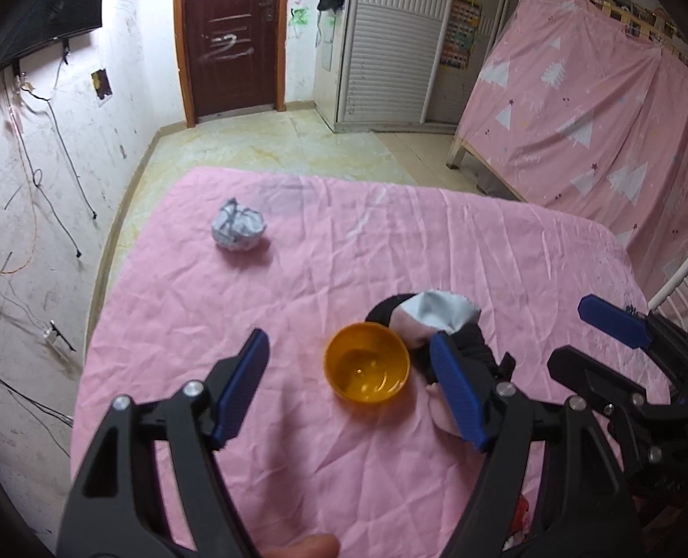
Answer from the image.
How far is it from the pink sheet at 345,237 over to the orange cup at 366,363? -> ~3.7 inches
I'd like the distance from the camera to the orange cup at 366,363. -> Close to 5.5 inches.
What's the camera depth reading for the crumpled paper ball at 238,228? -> 6.4 inches or so.
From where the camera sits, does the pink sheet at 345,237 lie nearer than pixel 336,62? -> Yep.
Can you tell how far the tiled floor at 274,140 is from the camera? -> About 67.8 inches.
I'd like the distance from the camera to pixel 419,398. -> 5.3 inches from the camera.
